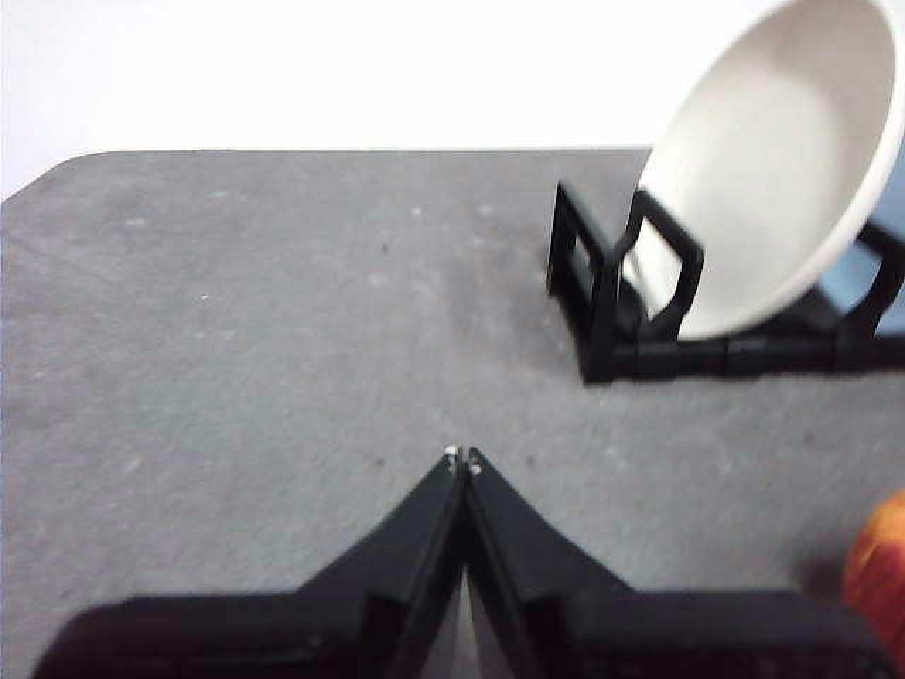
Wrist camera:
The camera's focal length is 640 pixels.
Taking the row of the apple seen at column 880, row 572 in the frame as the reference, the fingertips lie above it.
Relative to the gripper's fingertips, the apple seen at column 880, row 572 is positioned 13.2cm right, 6.8cm down and 5.0cm forward.
